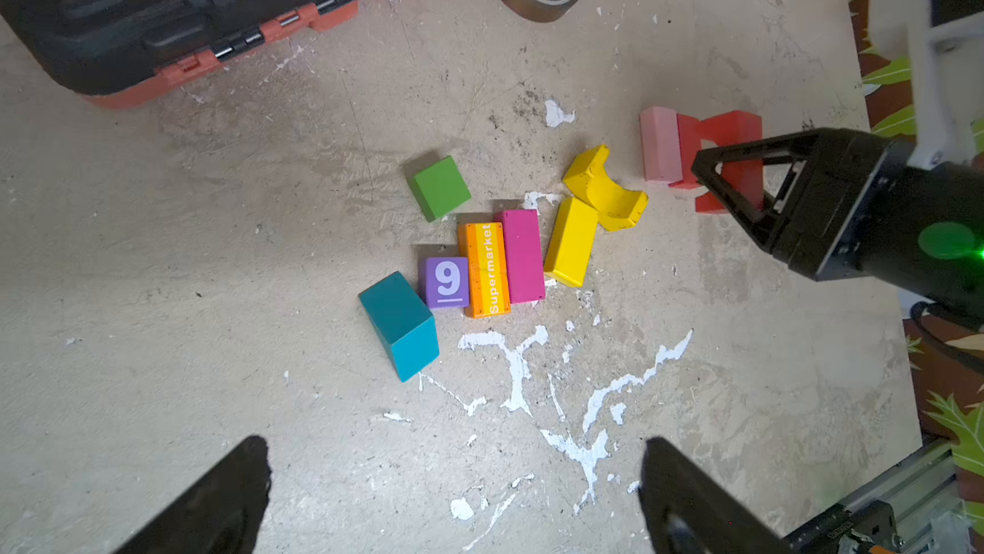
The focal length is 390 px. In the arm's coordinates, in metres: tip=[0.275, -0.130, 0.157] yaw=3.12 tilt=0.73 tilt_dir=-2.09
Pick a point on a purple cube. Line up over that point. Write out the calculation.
Purple cube: at (445, 282)
Where the gripper would land: (352, 376)
Offset right in the picture ≈ 0.052 m
Offset up in the picture ≈ 0.052 m
Picture right, in the arm's axes = (cos(yaw), sin(yaw)) = (cos(3.12), sin(3.12)) = (-1.000, 0.022)
Picture up, in the arm's axes = (-sin(yaw), cos(yaw)) = (-0.022, -1.000)
Move = offset right × picture right + offset up × picture up = 0.052 × (-1.000, 0.022) + 0.052 × (-0.022, -1.000) = (-0.053, -0.051) m
Goal = tip + move = (0.275, -0.130) + (-0.053, -0.051) = (0.222, -0.181) m
Distance to move = √((-0.053)² + (-0.051)²) = 0.074 m
Lined up before the move (within 0.02 m)? 0.074 ≥ 0.02, so no
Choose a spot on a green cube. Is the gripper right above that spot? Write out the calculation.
Green cube: at (439, 186)
Where the gripper would land: (352, 376)
Offset right in the picture ≈ 0.048 m
Offset up in the picture ≈ 0.109 m
Picture right, in the arm's axes = (cos(yaw), sin(yaw)) = (cos(3.12), sin(3.12)) = (-1.000, 0.022)
Picture up, in the arm's axes = (-sin(yaw), cos(yaw)) = (-0.022, -1.000)
Move = offset right × picture right + offset up × picture up = 0.048 × (-1.000, 0.022) + 0.109 × (-0.022, -1.000) = (-0.050, -0.108) m
Goal = tip + move = (0.275, -0.130) + (-0.050, -0.108) = (0.225, -0.238) m
Distance to move = √((-0.050)² + (-0.108)²) = 0.119 m
Lined up (within 0.02 m)? 0.119 ≥ 0.02, so no
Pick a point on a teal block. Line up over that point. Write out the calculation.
Teal block: at (402, 323)
Where the gripper would land: (352, 376)
Offset right in the picture ≈ 0.023 m
Offset up in the picture ≈ 0.029 m
Picture right, in the arm's axes = (cos(yaw), sin(yaw)) = (cos(3.12), sin(3.12)) = (-1.000, 0.022)
Picture up, in the arm's axes = (-sin(yaw), cos(yaw)) = (-0.022, -1.000)
Move = offset right × picture right + offset up × picture up = 0.023 × (-1.000, 0.022) + 0.029 × (-0.022, -1.000) = (-0.024, -0.028) m
Goal = tip + move = (0.275, -0.130) + (-0.024, -0.028) = (0.251, -0.158) m
Distance to move = √((-0.024)² + (-0.028)²) = 0.037 m
Lined up before the move (within 0.02 m)? 0.037 ≥ 0.02, so no
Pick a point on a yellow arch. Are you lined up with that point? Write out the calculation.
Yellow arch: at (607, 189)
Where the gripper would land: (352, 376)
Offset right in the picture ≈ 0.192 m
Offset up in the picture ≈ 0.124 m
Picture right, in the arm's axes = (cos(yaw), sin(yaw)) = (cos(3.12), sin(3.12)) = (-1.000, 0.022)
Picture up, in the arm's axes = (-sin(yaw), cos(yaw)) = (-0.022, -1.000)
Move = offset right × picture right + offset up × picture up = 0.192 × (-1.000, 0.022) + 0.124 × (-0.022, -1.000) = (-0.195, -0.120) m
Goal = tip + move = (0.275, -0.130) + (-0.195, -0.120) = (0.080, -0.250) m
Distance to move = √((-0.195)² + (-0.120)²) = 0.229 m
Lined up (within 0.02 m)? 0.229 ≥ 0.02, so no
